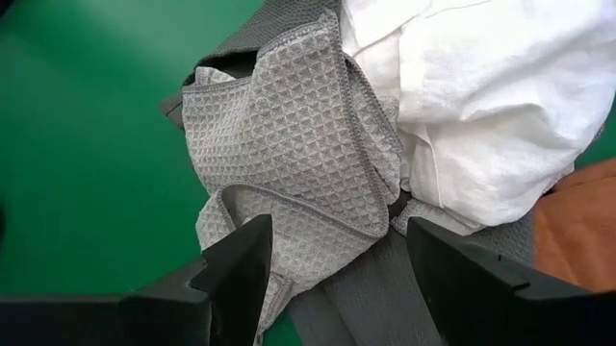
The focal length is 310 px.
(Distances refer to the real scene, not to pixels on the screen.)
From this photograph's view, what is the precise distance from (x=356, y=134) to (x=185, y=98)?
0.479 ft

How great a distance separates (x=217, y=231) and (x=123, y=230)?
0.132 metres

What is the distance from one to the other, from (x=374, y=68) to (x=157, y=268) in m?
0.244

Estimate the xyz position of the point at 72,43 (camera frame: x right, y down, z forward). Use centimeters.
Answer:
(-29.4, -16.2, 38.1)

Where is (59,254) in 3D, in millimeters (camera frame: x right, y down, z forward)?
(-255, 80, 313)

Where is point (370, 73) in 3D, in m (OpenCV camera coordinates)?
(0.036, -0.063, 0.194)

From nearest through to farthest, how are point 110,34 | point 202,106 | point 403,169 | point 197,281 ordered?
1. point 197,281
2. point 403,169
3. point 202,106
4. point 110,34

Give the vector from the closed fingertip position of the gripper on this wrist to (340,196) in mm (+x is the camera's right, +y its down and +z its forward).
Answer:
(6, -6, 78)

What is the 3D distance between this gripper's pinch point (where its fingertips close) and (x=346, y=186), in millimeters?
75

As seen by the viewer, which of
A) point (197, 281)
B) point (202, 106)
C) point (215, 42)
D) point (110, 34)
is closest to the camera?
point (197, 281)

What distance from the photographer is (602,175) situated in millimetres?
186

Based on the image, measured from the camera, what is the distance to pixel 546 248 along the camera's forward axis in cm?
18.8

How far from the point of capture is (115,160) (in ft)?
1.040

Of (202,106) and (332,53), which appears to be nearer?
(332,53)

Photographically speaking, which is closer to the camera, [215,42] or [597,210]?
[597,210]

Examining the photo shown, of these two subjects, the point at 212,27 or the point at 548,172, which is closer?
the point at 548,172

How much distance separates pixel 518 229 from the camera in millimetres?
187

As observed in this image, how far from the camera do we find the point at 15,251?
33.2cm

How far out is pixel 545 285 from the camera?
61 millimetres

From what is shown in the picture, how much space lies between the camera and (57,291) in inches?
11.93

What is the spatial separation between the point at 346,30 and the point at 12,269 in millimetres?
410

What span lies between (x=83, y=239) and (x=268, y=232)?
0.993 ft

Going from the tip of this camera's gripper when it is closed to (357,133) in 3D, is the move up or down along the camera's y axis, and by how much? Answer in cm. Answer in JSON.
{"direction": "up", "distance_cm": 4.1}

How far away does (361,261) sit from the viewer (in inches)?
8.52

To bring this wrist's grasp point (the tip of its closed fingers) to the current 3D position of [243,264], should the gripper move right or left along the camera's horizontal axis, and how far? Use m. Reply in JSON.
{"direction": "left", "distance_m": 0.027}

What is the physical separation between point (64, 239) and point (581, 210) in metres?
0.435

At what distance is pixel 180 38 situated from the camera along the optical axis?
326 mm
